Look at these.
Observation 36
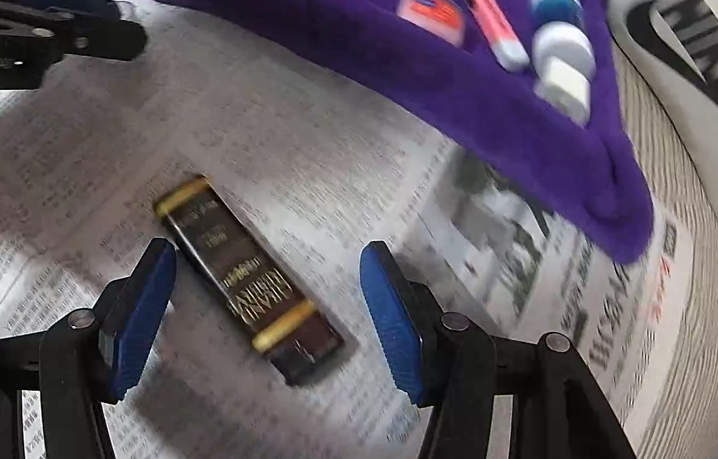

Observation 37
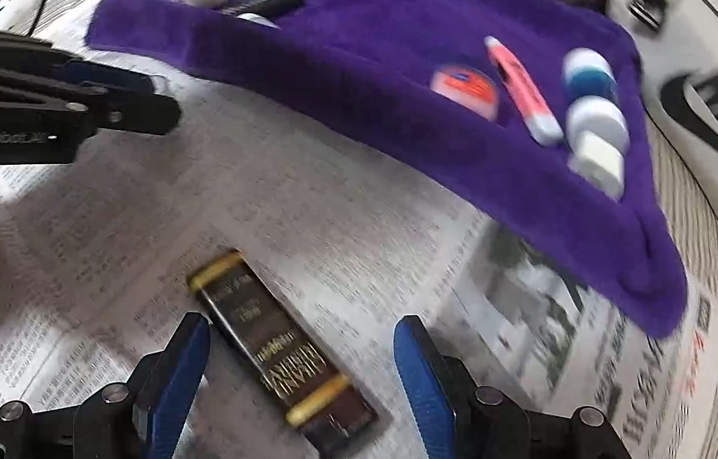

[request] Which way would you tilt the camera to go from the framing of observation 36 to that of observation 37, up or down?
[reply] up
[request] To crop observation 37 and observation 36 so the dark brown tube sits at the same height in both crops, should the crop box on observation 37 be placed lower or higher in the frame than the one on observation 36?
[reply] lower
